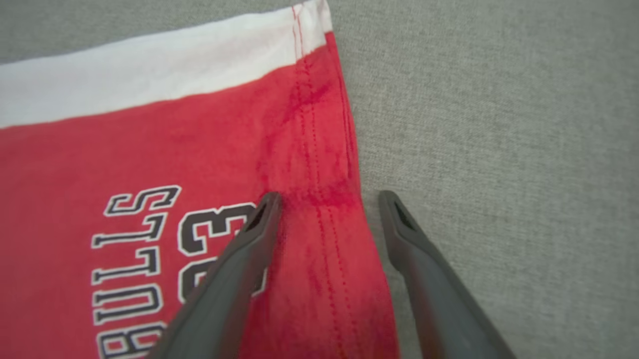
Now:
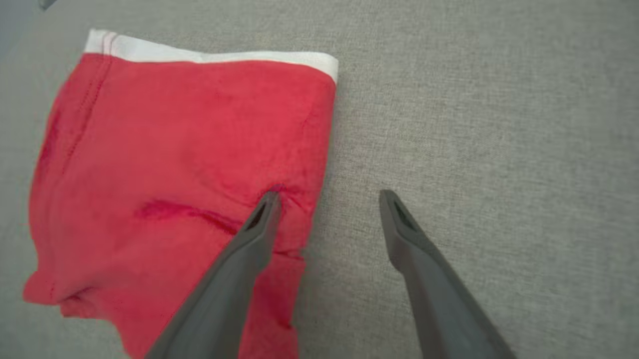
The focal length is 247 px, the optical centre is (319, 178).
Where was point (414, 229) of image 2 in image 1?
on the gripper
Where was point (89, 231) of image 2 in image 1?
out of view
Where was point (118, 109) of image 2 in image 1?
out of view
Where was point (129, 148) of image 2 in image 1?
out of view
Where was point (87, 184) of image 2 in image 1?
out of view
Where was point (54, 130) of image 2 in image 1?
out of view
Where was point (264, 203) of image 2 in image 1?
on the gripper
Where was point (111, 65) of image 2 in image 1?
out of view
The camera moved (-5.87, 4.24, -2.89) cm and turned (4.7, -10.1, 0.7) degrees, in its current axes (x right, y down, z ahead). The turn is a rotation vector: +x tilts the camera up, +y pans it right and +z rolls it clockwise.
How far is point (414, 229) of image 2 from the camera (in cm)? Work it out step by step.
Same point in image 1: it moves with the camera, so can't triangulate
Estimated depth ~ 8.5 cm
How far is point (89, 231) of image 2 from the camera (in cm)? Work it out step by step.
Same point in image 1: out of view, so can't triangulate
Estimated depth ~ 11.3 cm
